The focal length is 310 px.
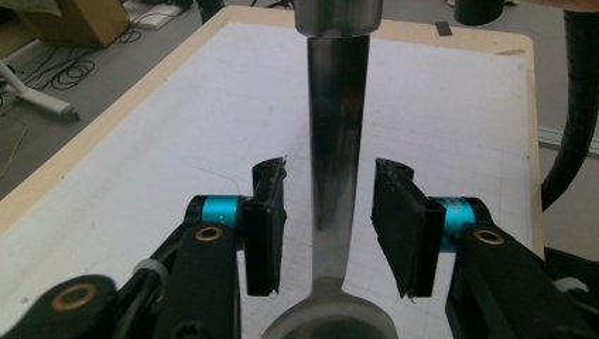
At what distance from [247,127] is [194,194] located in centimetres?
11.3

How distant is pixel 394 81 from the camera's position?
0.433 metres

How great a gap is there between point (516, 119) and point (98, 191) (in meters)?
0.505

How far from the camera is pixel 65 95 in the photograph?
165.1 cm

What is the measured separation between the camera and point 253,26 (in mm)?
573

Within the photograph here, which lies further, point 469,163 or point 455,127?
point 455,127

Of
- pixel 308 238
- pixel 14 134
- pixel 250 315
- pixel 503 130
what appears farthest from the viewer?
pixel 14 134

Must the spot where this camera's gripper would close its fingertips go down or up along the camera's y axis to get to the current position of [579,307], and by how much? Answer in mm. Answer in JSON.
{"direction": "down", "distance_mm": 18}

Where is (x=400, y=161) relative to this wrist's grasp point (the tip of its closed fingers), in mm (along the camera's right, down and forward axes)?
(103, -16, 229)

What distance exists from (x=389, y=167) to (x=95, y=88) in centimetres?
198.8

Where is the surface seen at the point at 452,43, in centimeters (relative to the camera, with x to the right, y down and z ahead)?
(25.1, -20.8, 50.0)

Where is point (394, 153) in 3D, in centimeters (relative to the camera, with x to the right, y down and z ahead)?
(10.9, -1.9, 35.1)

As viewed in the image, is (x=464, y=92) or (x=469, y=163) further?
(x=464, y=92)

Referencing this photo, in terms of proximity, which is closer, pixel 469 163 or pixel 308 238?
pixel 308 238

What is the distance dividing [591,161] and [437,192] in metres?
1.127

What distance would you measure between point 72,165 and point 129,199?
0.114 metres

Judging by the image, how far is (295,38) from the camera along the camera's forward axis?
52.9 centimetres

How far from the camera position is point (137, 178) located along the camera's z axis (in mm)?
363

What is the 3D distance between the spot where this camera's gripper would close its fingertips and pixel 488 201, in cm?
26.0

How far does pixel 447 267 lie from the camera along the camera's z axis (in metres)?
0.266

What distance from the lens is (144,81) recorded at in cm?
52.0

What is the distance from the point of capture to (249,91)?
44.8cm

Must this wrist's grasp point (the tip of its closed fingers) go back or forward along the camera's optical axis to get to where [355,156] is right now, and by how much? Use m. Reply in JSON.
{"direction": "back", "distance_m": 0.030}

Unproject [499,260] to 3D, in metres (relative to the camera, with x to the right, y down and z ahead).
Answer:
(0.040, 0.018, 0.062)

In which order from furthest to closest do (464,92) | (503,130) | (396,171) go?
(464,92) > (503,130) > (396,171)

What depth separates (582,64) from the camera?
0.218 metres

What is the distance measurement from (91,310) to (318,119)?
0.059m
